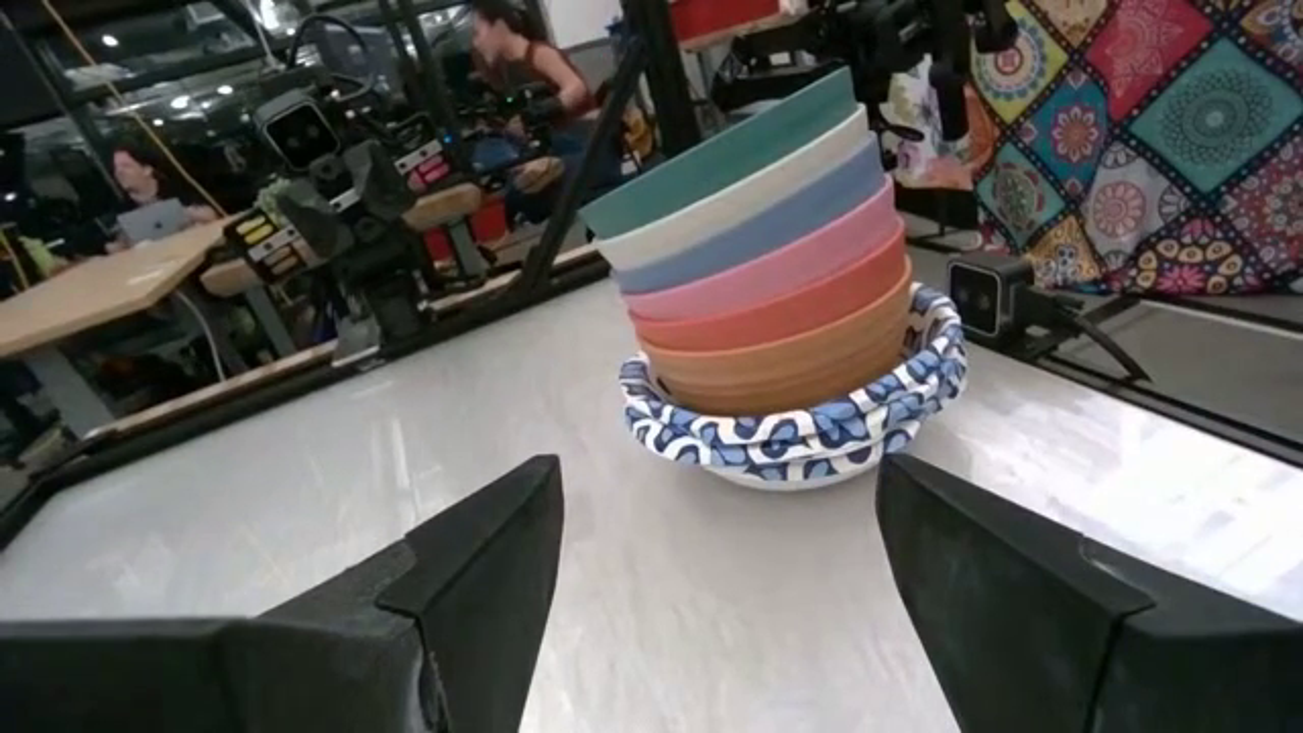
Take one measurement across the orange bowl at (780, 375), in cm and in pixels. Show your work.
Actual size ≈ 13.1 cm
Edges: (666, 388), (906, 317)
Apparent size = √((906 − 666)² + (388 − 317)²) = 250 px
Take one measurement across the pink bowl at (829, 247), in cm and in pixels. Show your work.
Actual size ≈ 13.2 cm
Edges: (648, 319), (894, 215)
Apparent size = √((894 − 648)² + (319 − 215)²) = 267 px
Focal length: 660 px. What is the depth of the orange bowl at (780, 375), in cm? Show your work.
Depth = focal length × actual size ÷ apparent size = 660 × 13.1 ÷ 250 = 34.6 cm
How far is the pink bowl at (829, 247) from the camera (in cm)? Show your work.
Depth = focal length × actual size ÷ apparent size = 660 × 13.2 ÷ 267 = 32.6 cm
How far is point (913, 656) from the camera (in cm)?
26.0
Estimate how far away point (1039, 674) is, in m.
0.068
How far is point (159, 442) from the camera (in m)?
0.693
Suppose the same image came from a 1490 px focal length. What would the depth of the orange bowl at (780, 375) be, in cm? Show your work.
Depth = focal length × actual size ÷ apparent size = 1490 × 13.1 ÷ 250 = 78.1 cm
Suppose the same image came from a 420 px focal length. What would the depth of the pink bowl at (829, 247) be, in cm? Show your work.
Depth = focal length × actual size ÷ apparent size = 420 × 13.2 ÷ 267 = 20.8 cm
